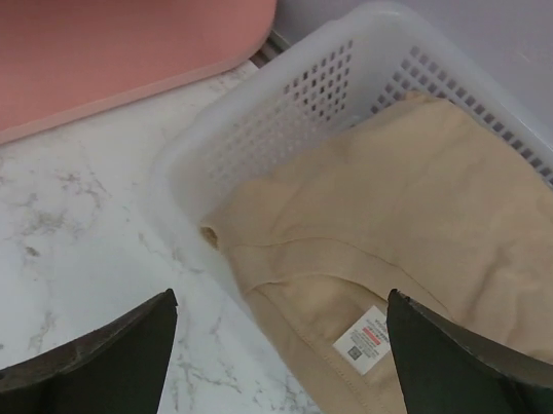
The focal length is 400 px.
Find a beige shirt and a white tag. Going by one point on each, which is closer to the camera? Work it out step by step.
Beige shirt: pixel (441, 205), depth ≈ 29.3 cm
White tag: pixel (365, 337), depth ≈ 23.1 cm
Depths: 23.1 < 29.3
Closer to the camera: white tag
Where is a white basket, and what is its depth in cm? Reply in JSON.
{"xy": [296, 98], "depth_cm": 32.7}
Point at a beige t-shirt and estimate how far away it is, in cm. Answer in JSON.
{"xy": [420, 226], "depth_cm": 28.3}
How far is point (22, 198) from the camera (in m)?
0.35
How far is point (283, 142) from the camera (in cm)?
35.5
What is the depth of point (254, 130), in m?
0.31
